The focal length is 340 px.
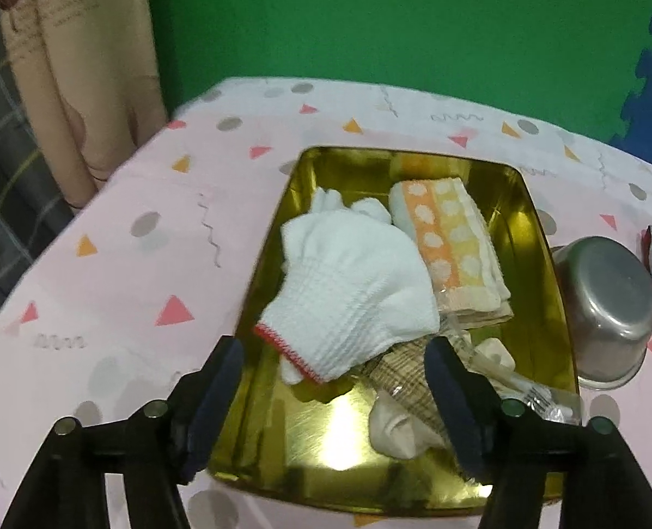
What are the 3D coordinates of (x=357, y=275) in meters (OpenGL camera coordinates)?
(0.015, -0.005, -0.162)

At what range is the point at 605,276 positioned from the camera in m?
0.167

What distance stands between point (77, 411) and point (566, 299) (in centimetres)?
33.9

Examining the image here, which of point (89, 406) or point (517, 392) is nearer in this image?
point (517, 392)

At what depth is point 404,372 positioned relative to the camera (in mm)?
155

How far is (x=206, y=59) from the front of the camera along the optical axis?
475 mm

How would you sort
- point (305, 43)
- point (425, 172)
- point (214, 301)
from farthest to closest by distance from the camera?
1. point (305, 43)
2. point (425, 172)
3. point (214, 301)

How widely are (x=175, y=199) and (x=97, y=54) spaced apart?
25.0cm

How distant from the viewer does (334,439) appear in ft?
0.547

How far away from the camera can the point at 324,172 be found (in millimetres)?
263

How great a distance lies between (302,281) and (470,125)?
1.015 ft

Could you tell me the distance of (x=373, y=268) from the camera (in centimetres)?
16.1

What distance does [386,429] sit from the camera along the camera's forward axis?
0.152 meters

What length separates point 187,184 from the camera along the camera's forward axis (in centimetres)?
30.7

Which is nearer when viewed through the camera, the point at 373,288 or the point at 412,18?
the point at 373,288

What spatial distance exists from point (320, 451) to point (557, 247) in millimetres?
241

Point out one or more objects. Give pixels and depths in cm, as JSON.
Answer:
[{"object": "white knitted glove", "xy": [352, 288], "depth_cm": 16.0}, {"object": "steel bowl", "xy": [608, 305], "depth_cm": 15.6}, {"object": "gold tray", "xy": [265, 277], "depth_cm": 18.5}, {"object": "orange dotted towel", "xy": [450, 239], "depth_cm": 20.0}]

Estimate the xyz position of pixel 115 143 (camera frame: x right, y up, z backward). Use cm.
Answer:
(-29.9, 16.8, -38.3)
